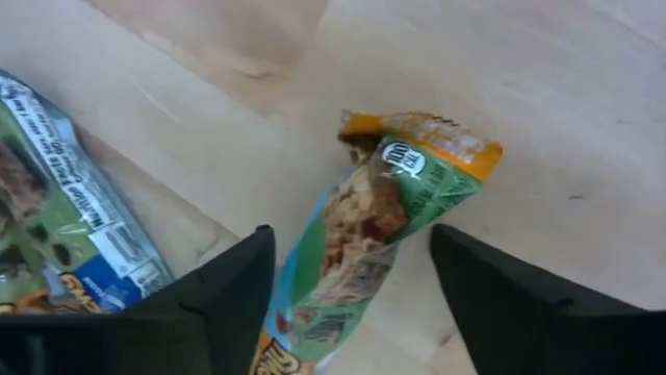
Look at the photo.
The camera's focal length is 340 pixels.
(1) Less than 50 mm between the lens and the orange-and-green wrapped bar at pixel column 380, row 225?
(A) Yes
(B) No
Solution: B
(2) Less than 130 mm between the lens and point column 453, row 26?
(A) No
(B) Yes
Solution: B
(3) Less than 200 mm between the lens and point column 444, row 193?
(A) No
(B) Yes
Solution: B
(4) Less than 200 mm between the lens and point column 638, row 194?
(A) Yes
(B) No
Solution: A
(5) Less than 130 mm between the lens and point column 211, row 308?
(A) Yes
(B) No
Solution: A
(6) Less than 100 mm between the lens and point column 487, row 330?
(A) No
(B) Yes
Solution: B
